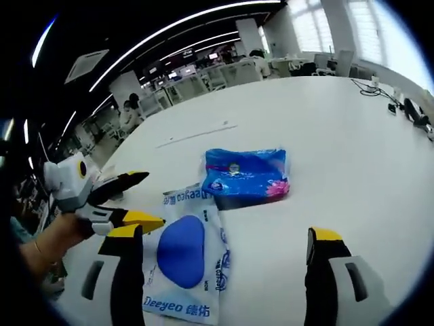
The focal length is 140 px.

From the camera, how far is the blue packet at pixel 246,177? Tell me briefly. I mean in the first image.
It's 22 cm away.
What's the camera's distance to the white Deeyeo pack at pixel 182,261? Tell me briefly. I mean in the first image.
Estimated at 15 cm.
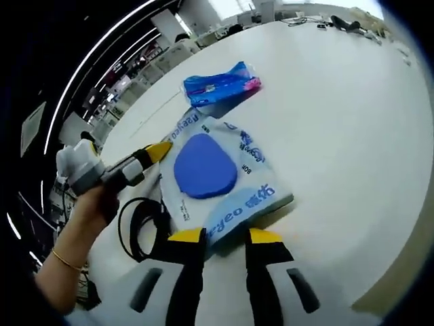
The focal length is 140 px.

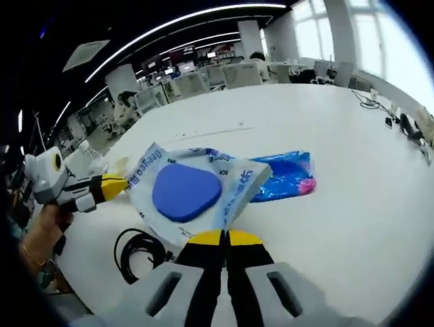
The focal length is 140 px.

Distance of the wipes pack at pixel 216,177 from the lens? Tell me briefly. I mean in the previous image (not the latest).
The camera is 16 cm from the wipes pack at pixel 216,177.
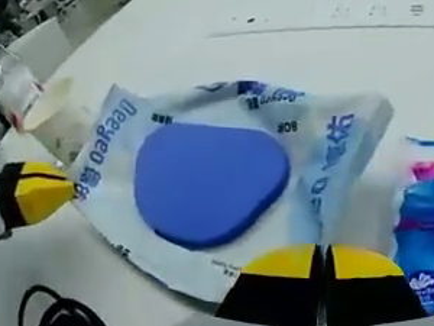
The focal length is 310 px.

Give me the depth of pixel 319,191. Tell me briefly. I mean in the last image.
Roughly 13 cm from the viewpoint.
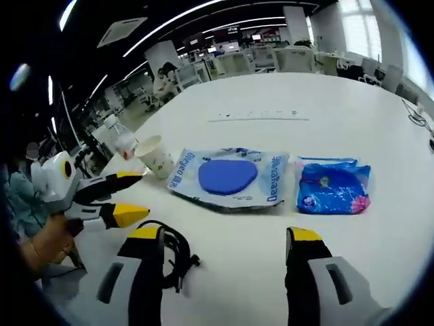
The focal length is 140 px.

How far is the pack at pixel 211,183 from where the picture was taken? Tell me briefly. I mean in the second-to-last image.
17 cm or so.
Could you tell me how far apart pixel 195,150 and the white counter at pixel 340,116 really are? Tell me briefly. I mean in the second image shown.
Around 21 cm, point to point.
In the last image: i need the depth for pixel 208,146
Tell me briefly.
Close to 34 cm.
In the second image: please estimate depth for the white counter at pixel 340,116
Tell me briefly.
It's roughly 13 cm from the lens.
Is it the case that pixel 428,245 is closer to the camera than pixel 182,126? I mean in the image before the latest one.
Yes
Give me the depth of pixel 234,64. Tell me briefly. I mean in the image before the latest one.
It's about 30 cm away.
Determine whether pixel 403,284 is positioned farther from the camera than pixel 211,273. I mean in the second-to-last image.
No
